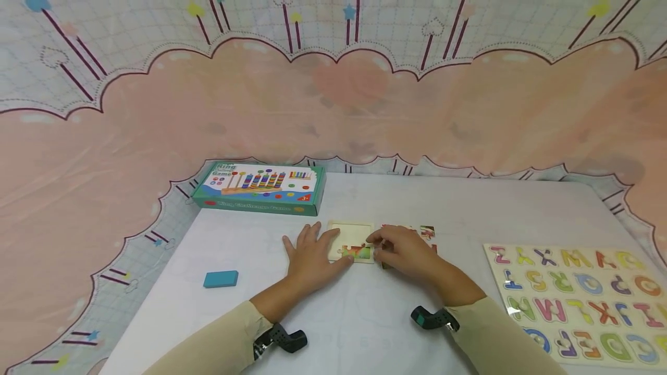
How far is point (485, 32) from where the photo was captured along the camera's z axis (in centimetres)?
40.6

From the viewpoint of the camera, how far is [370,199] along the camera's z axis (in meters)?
0.64

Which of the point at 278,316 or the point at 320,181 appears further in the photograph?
the point at 320,181

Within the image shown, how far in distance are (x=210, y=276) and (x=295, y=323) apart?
201 mm

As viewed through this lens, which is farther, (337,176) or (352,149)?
(337,176)

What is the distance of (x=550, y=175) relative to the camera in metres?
0.65

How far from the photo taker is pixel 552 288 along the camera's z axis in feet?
1.52

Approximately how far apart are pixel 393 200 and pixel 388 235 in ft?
0.57

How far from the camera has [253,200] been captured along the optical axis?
0.60 meters

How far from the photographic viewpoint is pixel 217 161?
0.69 m

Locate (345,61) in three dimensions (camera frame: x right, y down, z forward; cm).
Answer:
(1.0, -25.2, 44.9)

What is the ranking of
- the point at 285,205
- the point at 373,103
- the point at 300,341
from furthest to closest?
the point at 285,205 → the point at 373,103 → the point at 300,341

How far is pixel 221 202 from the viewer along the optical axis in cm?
60.7

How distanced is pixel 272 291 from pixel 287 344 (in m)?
0.09

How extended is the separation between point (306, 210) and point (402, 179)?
28.3 cm

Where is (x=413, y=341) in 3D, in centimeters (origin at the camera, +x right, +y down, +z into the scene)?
(12.3, 28.7, 42.2)

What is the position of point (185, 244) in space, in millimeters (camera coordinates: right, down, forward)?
(-353, 142, 569)

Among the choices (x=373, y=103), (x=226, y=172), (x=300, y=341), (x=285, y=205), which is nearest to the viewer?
(x=300, y=341)

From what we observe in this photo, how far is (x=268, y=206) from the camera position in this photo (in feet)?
1.96

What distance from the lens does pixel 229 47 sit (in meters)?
0.45

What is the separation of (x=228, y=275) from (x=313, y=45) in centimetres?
50.7

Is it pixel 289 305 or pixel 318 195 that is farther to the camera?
pixel 318 195

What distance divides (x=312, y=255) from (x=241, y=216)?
26.1 cm
